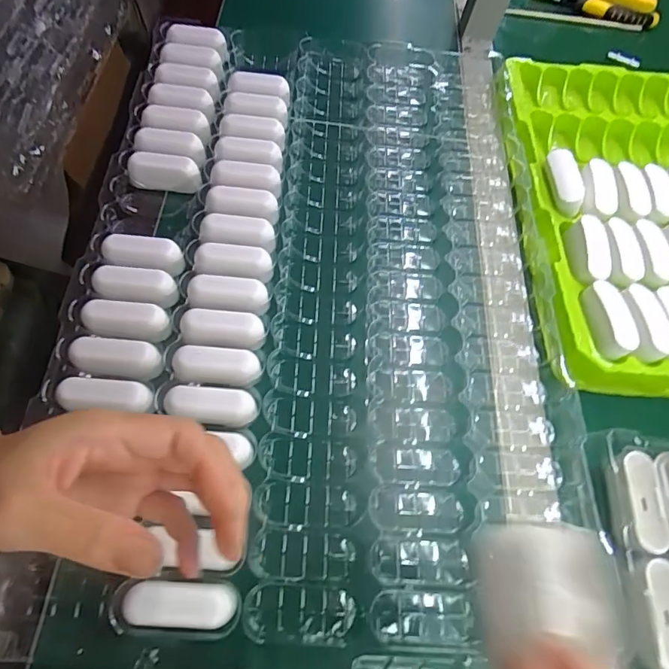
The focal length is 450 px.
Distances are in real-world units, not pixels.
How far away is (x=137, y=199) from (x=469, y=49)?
437 mm

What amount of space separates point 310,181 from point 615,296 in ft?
0.94

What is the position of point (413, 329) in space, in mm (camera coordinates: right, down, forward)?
(66, -4, 383)

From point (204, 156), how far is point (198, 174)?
2.4 cm

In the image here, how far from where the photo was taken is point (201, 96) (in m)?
0.43

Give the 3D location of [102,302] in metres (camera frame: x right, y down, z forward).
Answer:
(-0.176, -0.025, 0.332)

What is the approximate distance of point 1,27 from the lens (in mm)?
622

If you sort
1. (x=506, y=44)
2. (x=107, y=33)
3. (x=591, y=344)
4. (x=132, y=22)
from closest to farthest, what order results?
(x=591, y=344) < (x=506, y=44) < (x=107, y=33) < (x=132, y=22)

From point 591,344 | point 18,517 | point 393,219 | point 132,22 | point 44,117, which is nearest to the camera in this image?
point 18,517

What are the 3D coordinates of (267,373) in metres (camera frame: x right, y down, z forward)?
(-0.051, 0.029, 0.335)

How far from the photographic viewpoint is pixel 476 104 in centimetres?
51.1

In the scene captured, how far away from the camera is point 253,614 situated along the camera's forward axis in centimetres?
27.8

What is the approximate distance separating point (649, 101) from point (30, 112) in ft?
2.99

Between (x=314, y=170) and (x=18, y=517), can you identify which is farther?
(x=314, y=170)

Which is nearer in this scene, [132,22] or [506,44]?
[506,44]

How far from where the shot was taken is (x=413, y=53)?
1.664 feet

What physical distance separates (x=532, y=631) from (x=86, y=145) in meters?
1.05

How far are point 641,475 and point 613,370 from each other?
0.08 metres

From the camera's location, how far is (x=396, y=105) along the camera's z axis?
0.50 metres

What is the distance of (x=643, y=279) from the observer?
0.40 metres

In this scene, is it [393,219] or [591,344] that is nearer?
[591,344]

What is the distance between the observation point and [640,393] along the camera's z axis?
0.39 metres

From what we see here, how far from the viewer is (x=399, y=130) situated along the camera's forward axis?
0.48m
